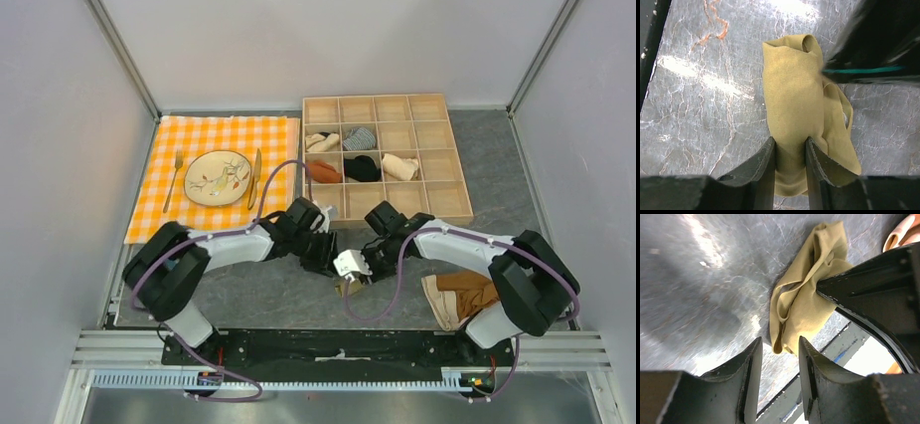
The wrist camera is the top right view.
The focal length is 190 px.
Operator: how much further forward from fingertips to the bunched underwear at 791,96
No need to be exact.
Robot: Roughly 1cm ahead of the tips.
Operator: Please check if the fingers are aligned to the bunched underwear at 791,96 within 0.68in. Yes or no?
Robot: No
